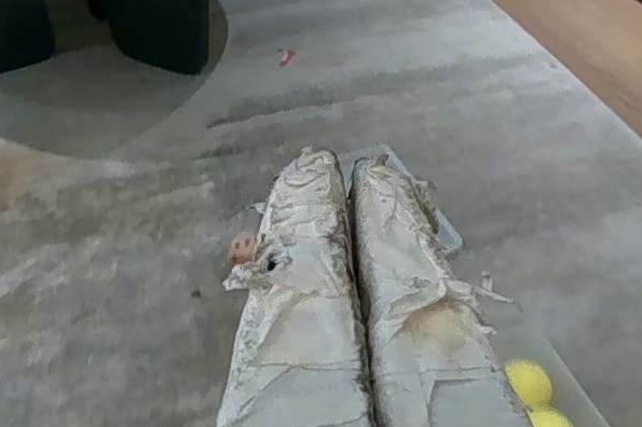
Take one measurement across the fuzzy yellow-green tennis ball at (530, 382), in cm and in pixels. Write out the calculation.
Actual size ≈ 5.6 cm
Opposite edges: (519, 360), (543, 407)
Size in the image = √((543 - 519)² + (407 - 360)²) = 53 px
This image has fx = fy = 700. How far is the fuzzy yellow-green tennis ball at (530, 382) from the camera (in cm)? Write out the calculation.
Distance = focal length × actual size / size in the image = 700 × 5.6 / 53 = 74.0 cm
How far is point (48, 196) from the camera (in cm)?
117.5
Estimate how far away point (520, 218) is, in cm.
107.7
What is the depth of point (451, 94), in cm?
134.6
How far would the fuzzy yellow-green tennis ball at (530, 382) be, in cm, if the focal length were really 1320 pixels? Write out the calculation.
Distance = focal length × actual size / size in the image = 1320 × 5.6 / 53 = 139.5 cm
